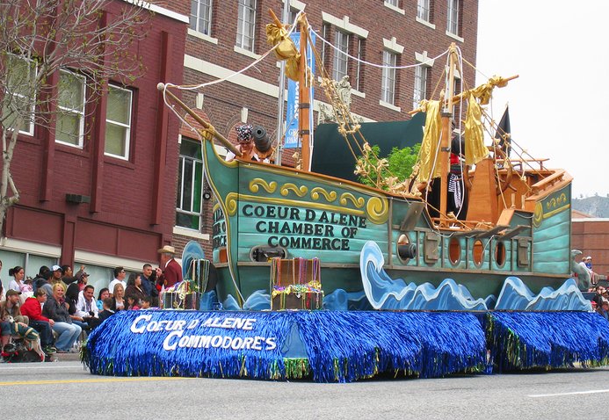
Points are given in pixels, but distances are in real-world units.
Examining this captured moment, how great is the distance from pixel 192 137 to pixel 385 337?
51.2ft

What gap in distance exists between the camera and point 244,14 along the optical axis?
3085 cm

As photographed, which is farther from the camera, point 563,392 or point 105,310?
point 105,310

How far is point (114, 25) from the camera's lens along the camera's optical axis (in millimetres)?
21947

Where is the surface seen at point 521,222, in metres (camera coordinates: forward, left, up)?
(17.34, -3.10, -0.18)

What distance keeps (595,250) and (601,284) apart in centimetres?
2819

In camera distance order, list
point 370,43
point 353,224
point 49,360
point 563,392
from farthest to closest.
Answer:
point 370,43, point 49,360, point 353,224, point 563,392

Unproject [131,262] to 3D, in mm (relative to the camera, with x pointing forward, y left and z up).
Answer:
(26351, 3754, -1134)

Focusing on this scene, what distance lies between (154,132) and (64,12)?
6.12 m

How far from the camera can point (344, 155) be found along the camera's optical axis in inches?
811

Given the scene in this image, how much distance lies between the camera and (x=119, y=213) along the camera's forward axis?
85.2 ft

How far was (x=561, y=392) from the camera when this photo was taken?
12.2 meters

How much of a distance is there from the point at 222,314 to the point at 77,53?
403 inches

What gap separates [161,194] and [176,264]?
6.84 metres

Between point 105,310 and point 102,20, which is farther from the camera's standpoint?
point 102,20

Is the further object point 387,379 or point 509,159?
point 509,159

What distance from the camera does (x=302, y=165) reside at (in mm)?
16030

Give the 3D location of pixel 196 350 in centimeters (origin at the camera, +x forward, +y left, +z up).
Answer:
(1320, 117, -152)

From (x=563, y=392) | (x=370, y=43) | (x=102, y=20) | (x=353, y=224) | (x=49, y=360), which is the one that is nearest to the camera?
(x=563, y=392)

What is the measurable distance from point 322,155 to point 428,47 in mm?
18459

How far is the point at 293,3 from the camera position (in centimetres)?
3181

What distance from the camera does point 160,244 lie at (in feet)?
89.1

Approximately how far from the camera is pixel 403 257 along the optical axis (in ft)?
50.2
